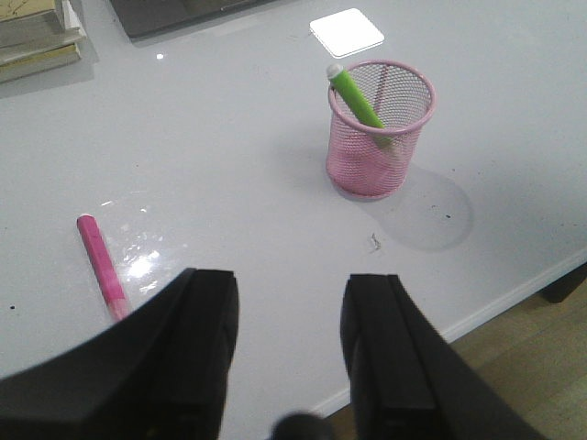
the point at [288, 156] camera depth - 46.8 centimeters
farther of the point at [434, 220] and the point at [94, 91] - the point at [94, 91]
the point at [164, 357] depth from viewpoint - 8.3 centimeters
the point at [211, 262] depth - 40.0 centimeters
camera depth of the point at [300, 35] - 58.3 centimeters
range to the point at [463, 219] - 42.1 centimeters
